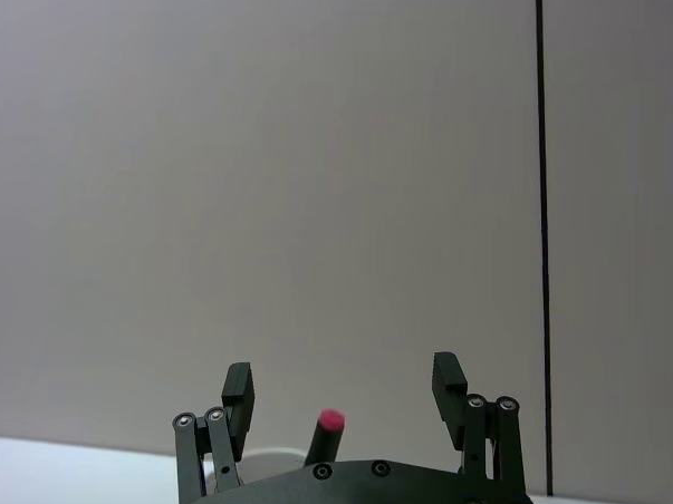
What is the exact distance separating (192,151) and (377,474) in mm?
340

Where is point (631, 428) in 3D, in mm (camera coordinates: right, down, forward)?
(228, 137, 342)

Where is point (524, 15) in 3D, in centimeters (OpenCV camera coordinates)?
(12.4, -15.7, 28.8)

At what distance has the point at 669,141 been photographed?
284 mm

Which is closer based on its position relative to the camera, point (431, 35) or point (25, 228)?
point (431, 35)

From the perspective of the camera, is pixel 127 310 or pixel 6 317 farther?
pixel 6 317

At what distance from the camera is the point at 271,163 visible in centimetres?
36.8

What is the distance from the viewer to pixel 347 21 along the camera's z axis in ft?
1.054

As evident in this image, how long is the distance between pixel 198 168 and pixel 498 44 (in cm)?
25.9

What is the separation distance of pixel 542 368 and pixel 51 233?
0.487 metres

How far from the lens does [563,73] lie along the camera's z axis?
291mm

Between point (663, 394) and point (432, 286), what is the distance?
185 mm

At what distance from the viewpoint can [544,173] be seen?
1.021 feet

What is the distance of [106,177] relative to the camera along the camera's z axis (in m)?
0.418

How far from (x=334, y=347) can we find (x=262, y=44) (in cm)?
26.2

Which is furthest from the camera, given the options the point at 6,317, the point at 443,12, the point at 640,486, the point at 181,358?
the point at 6,317

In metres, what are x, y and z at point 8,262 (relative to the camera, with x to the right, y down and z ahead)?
(-0.365, 0.012, 0.480)

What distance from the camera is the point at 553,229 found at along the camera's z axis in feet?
1.048

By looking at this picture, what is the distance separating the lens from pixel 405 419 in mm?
397

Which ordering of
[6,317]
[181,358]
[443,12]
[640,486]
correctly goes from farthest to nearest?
[6,317] → [181,358] → [640,486] → [443,12]

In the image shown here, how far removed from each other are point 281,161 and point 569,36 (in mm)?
223

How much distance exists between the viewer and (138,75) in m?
0.379

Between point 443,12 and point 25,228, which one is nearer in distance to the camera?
point 443,12
